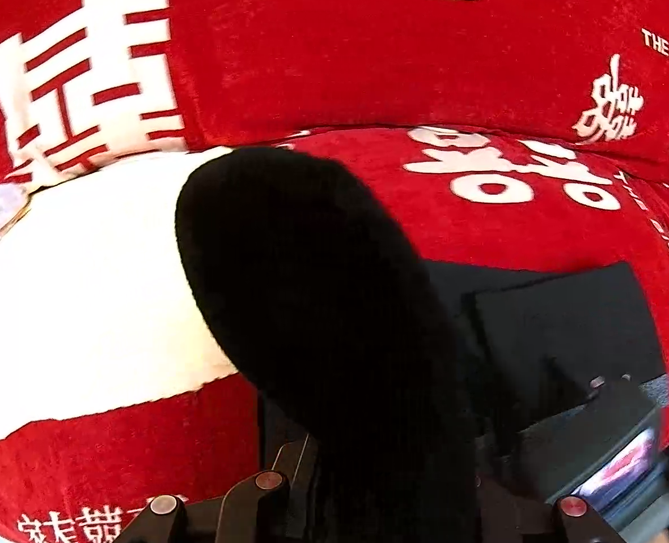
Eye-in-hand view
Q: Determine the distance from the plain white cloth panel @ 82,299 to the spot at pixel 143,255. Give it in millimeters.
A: Approx. 91 millimeters.
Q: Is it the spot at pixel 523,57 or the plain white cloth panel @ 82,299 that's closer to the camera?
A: The plain white cloth panel @ 82,299.
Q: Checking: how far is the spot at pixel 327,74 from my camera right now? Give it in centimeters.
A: Approx. 40.9 centimeters.
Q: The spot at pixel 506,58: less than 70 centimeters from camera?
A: Yes.
